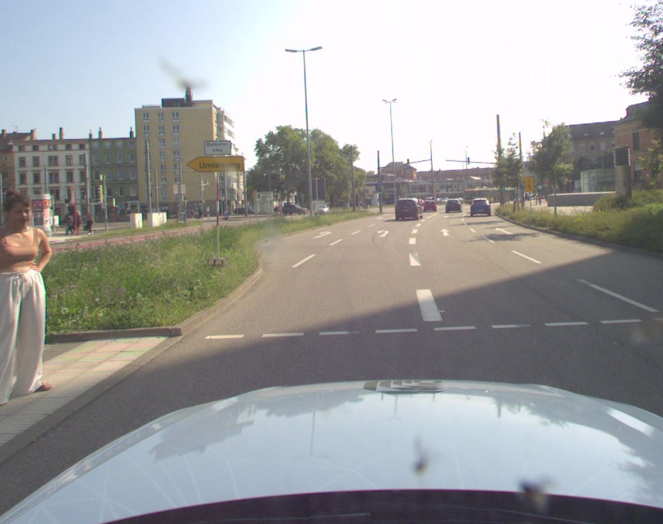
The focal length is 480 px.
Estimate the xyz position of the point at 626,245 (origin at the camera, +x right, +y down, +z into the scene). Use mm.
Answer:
(8416, -411, 12760)

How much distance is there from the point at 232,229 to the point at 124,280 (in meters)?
12.3

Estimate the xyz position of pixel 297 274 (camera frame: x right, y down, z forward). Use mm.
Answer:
(-689, 234, 10737)

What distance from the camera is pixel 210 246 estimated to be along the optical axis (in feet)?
51.3

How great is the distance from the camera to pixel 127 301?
7322 millimetres

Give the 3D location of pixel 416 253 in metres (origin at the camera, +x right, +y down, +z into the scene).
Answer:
(2.56, -0.27, 14.13)

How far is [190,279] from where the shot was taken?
827cm

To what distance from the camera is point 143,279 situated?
7.64 metres

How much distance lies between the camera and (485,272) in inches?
387

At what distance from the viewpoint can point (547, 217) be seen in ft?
75.0

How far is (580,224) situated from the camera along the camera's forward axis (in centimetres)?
1681

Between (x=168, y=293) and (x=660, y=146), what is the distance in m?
11.0

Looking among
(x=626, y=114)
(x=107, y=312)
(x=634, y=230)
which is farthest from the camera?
(x=634, y=230)

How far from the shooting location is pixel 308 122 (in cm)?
3292

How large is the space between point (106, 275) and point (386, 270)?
18.6ft

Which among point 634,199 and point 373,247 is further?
point 634,199

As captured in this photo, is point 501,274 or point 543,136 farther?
point 543,136

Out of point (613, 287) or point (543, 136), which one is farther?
point (543, 136)

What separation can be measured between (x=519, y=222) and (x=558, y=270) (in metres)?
18.7

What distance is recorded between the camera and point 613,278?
8.42 m

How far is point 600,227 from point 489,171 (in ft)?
105

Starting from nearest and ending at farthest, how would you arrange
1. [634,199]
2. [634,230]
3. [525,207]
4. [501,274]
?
1. [501,274]
2. [634,230]
3. [634,199]
4. [525,207]

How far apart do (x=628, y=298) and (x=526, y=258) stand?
212 inches
